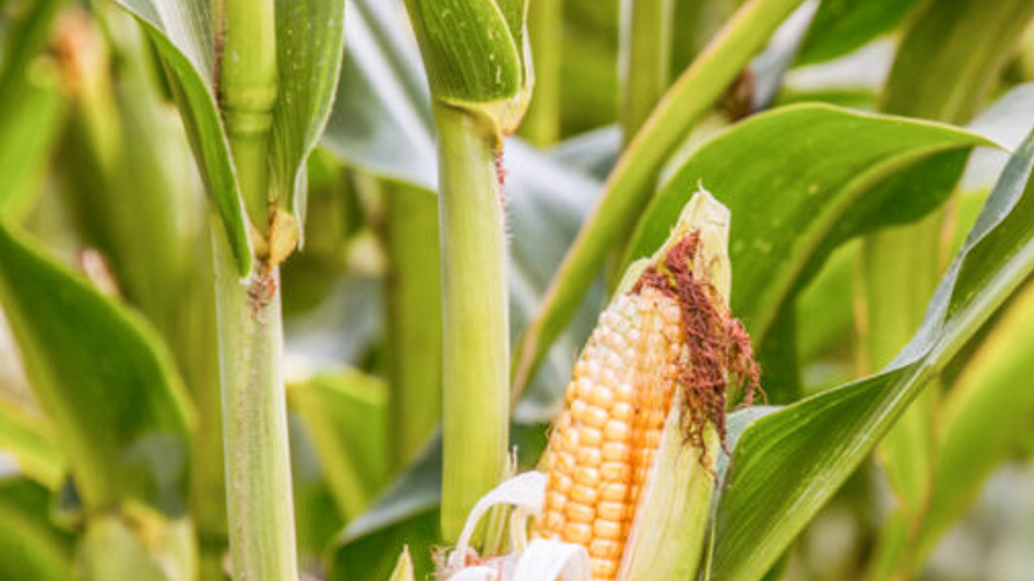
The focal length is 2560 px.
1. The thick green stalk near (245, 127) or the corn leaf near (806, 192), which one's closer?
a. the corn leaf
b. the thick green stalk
b.
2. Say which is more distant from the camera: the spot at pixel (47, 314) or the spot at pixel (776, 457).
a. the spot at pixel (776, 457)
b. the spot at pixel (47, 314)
b.
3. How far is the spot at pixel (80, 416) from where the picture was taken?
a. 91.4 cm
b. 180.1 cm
a.
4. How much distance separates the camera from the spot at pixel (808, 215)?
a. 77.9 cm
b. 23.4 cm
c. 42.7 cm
a.
